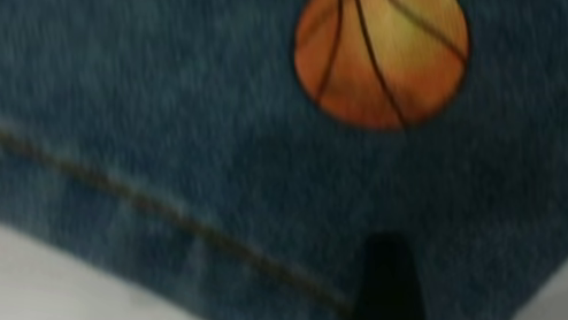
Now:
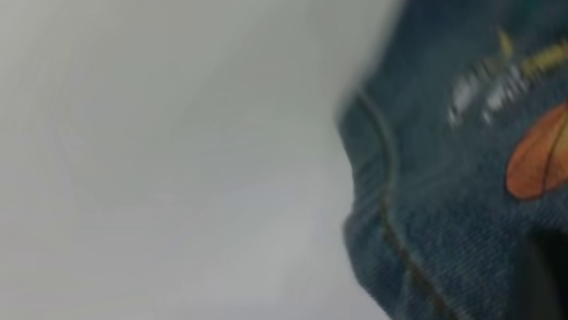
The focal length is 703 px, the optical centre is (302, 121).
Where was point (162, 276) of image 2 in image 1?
out of view
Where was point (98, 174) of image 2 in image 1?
out of view
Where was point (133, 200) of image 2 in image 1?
out of view
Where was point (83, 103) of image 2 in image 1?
out of view
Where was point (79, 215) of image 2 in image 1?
out of view
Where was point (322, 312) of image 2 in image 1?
out of view
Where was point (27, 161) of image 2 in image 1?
out of view
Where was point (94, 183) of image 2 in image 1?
out of view
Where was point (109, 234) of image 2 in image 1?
out of view
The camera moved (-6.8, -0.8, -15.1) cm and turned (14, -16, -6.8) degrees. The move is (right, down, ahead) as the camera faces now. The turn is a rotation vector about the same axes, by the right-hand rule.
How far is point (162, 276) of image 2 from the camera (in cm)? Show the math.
In image 1: out of view, so can't triangulate
Depth by eye: about 29.3 cm
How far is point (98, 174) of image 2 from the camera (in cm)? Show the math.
In image 1: out of view, so can't triangulate
Depth by eye: about 29.3 cm
